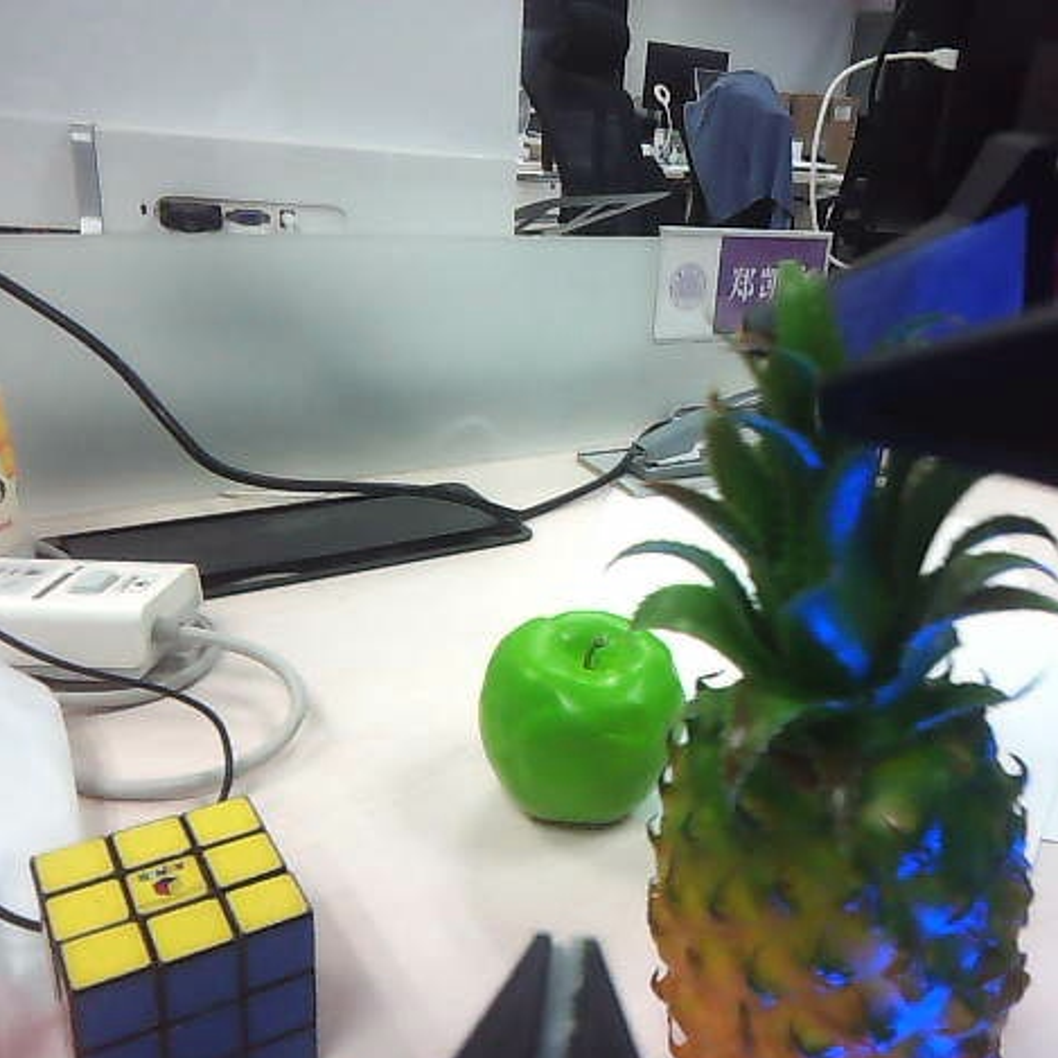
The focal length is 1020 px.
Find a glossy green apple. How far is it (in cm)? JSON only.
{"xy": [583, 698], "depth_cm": 36.4}
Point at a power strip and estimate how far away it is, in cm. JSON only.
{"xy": [86, 610], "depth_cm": 43.2}
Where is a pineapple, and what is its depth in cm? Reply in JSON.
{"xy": [842, 885], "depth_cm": 23.1}
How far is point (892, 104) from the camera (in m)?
1.157
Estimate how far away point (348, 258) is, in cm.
67.3
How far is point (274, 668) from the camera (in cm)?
45.1
